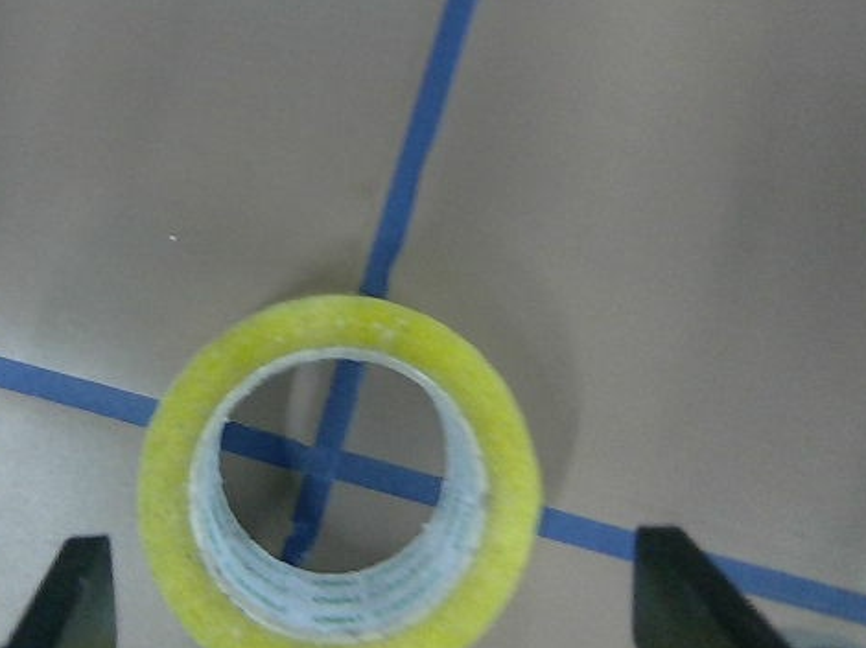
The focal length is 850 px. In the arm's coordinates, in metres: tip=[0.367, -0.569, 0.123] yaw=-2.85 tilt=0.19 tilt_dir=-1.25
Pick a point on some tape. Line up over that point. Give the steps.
Tape: at (393, 619)
Where the gripper would land: (346, 454)
Error right in the picture ≈ 0.011 m
Error up in the picture ≈ -0.040 m
Picture right, in the arm's axes = (cos(yaw), sin(yaw)) = (cos(-2.85), sin(-2.85)) = (-0.958, -0.287)
Picture up, in the arm's axes = (-sin(yaw), cos(yaw)) = (0.287, -0.958)
Move = error right × picture right + error up × picture up = 0.011 × (-0.958, -0.287) + (-0.040) × (0.287, -0.958) = (-0.022, 0.035) m
Target = tip + move = (0.367, -0.569) + (-0.022, 0.035) = (0.345, -0.534) m
Length of the move = √((-0.022)² + 0.035²) = 0.041 m
Lined up before the move (within 0.02 m)? 0.041 ≥ 0.02, so no
